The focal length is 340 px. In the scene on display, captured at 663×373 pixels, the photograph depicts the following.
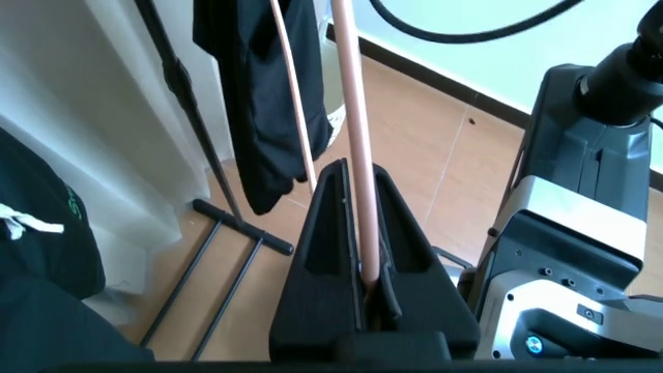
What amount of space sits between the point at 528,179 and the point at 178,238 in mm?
1117

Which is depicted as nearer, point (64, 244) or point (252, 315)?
point (64, 244)

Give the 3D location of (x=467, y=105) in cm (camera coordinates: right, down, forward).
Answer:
(65.6, -38.9, 158.3)

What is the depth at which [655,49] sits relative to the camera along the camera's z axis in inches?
13.51

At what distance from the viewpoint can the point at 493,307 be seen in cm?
35.6

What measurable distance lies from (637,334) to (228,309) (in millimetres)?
1065

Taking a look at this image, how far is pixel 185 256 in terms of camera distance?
1.187 m

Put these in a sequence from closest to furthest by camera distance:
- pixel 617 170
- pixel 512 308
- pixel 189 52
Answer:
pixel 512 308 → pixel 617 170 → pixel 189 52

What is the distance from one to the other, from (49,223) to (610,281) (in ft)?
2.271

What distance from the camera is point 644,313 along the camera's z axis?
13.91 inches

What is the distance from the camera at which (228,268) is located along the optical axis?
118.8 cm

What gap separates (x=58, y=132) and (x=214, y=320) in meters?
0.761

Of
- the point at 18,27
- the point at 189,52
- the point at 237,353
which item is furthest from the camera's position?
the point at 237,353

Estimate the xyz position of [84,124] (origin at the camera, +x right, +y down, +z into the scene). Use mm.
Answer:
(-489, -126, 668)

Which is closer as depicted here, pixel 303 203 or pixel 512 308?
pixel 512 308

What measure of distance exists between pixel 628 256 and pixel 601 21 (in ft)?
3.719

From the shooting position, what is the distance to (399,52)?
1555mm

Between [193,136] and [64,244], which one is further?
[193,136]

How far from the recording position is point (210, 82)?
3.047 feet

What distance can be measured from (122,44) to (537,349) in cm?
80.3

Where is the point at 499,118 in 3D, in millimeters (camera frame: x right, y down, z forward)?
(802, -323, 1569)

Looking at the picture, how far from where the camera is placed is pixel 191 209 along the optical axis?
1252mm

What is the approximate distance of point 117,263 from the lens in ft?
3.103
